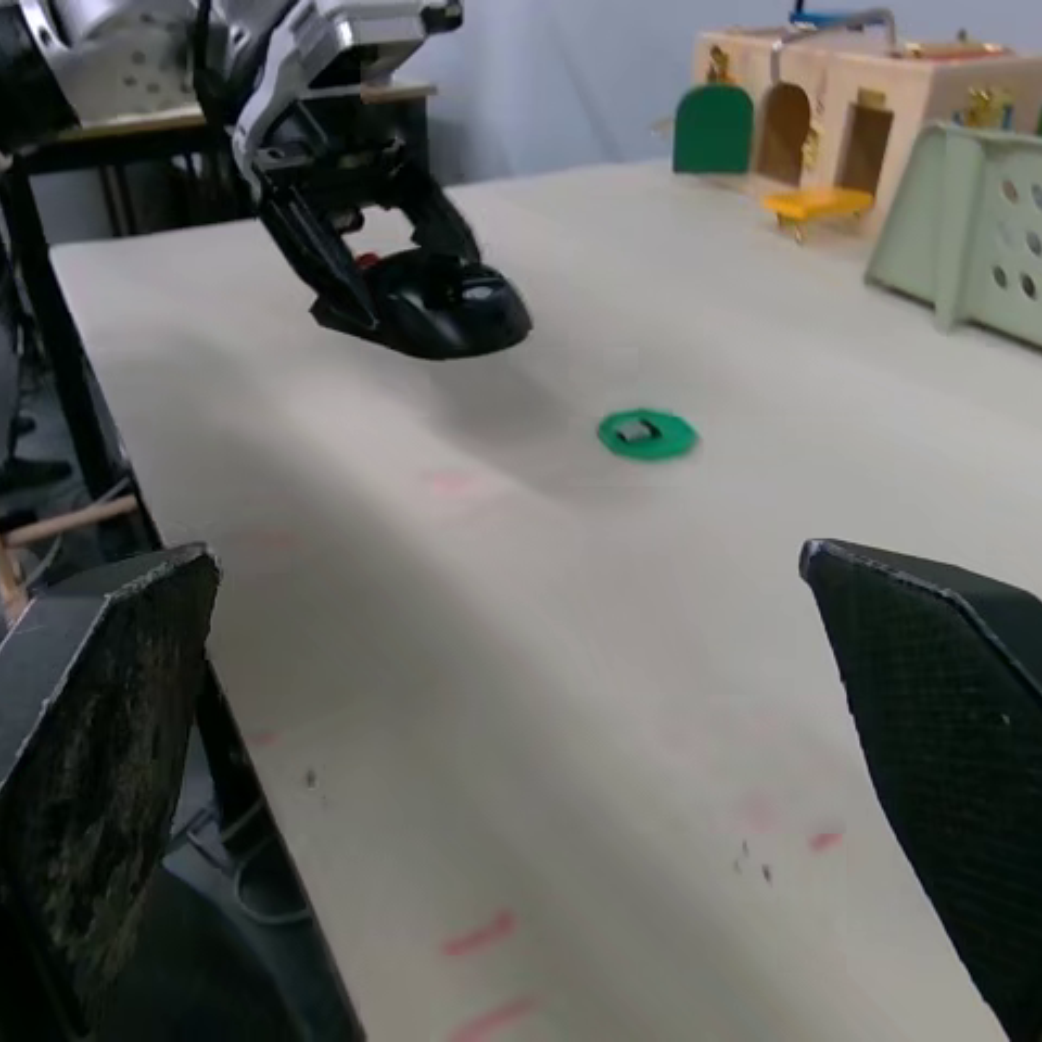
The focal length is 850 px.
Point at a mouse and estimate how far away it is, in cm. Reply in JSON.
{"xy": [446, 309], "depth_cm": 37.3}
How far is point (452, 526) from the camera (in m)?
0.370
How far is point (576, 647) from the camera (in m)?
0.300
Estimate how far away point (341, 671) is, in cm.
29.9
